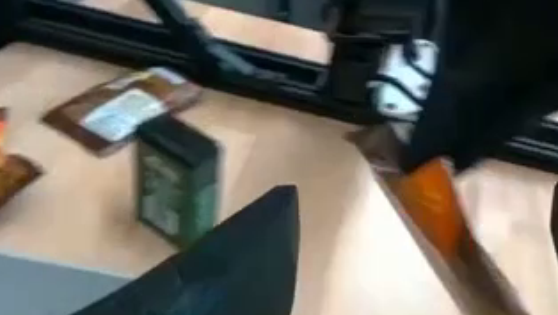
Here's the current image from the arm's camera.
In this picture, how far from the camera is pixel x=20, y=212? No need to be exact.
~443 mm
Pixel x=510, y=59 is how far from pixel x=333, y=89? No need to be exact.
~403 mm
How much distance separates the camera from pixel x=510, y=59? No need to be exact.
~180 mm
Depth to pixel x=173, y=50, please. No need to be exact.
~634 mm
